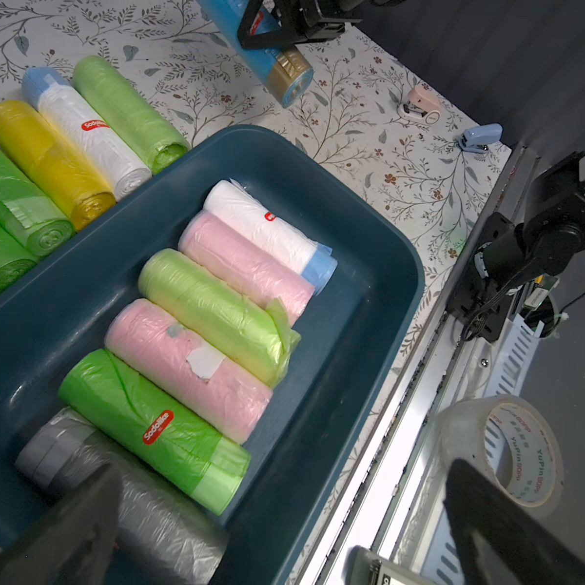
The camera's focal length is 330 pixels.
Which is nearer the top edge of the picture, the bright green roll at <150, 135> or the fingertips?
the bright green roll at <150, 135>

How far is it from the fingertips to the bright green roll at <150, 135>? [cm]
~34 cm

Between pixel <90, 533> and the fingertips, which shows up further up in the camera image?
the fingertips

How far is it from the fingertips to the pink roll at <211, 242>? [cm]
~23 cm

